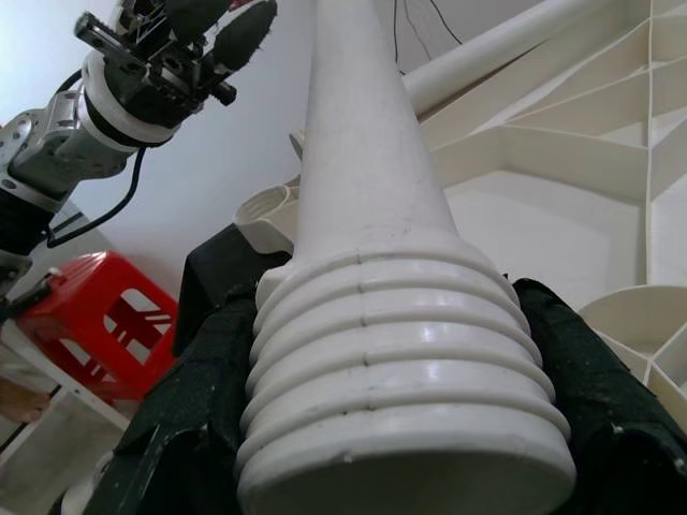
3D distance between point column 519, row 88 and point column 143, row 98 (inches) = 11
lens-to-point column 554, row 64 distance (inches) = 15
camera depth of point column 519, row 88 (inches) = 14
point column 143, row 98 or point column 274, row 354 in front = point column 274, row 354
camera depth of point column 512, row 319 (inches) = 3
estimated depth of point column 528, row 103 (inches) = 14
